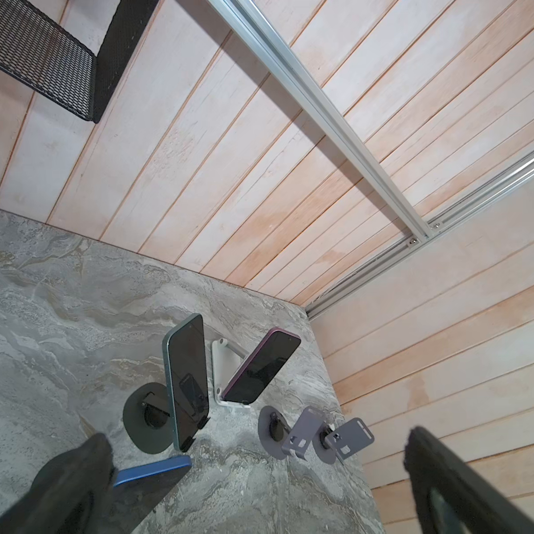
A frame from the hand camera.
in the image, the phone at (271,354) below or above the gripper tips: above
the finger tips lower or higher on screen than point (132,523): higher
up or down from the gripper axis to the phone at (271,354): down
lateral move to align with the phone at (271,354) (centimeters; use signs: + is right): +2.6
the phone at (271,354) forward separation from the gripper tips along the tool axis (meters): 0.313
